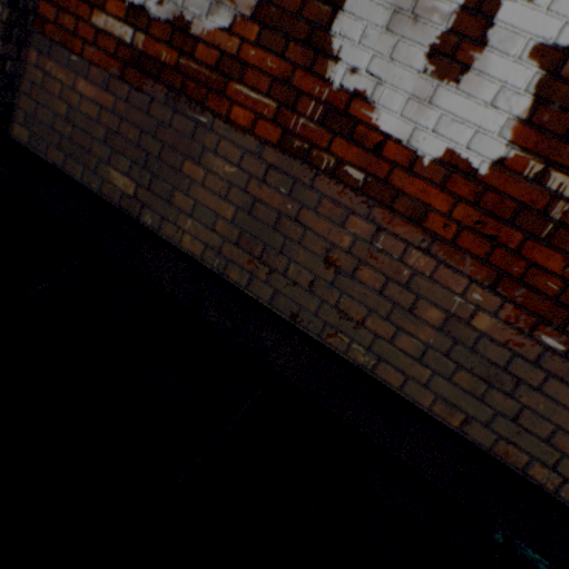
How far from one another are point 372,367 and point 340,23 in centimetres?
158

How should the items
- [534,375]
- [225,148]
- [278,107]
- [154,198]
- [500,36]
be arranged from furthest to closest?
1. [154,198]
2. [225,148]
3. [278,107]
4. [534,375]
5. [500,36]

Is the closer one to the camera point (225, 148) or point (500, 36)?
point (500, 36)

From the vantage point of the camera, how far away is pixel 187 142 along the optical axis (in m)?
2.62

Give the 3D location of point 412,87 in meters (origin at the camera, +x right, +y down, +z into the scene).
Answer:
(0.54, -0.84, 2.10)

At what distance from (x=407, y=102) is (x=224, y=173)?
3.18ft

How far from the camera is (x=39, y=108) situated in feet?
9.87

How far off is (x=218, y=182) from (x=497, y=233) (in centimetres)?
138

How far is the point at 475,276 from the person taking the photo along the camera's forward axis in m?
2.14

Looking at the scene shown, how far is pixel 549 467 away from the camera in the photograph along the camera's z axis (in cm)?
216

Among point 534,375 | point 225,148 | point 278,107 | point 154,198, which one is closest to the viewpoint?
point 534,375

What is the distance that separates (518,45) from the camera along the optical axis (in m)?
1.91

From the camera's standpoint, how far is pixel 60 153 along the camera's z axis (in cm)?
300

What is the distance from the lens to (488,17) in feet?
6.36

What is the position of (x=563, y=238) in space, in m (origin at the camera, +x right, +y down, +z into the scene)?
(1.12, -0.19, 1.97)

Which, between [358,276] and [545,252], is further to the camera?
[358,276]

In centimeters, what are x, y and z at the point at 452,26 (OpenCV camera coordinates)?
(68, -104, 200)

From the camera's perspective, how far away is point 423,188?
2.16 metres

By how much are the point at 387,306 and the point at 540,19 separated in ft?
4.22

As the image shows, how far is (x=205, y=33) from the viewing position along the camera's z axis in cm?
245

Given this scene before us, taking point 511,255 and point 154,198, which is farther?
point 154,198

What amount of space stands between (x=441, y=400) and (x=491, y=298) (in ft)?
1.76

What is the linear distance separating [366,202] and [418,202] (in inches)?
9.3
